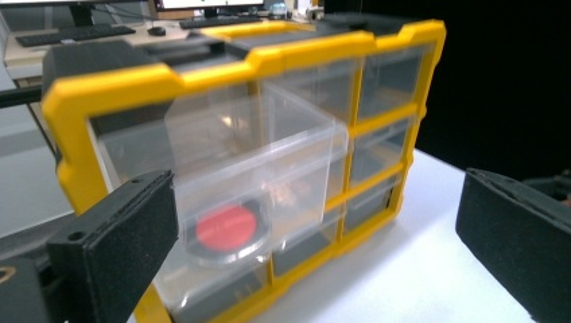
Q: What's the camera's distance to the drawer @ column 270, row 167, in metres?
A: approximately 0.151 metres
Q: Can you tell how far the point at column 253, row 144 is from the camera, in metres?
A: approximately 0.221 metres
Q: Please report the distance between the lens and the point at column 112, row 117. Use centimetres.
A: approximately 18.0 centimetres
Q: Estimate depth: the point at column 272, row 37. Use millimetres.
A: approximately 276 millimetres
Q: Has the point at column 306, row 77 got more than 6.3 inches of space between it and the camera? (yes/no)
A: yes
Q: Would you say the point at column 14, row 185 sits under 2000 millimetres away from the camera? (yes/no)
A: yes
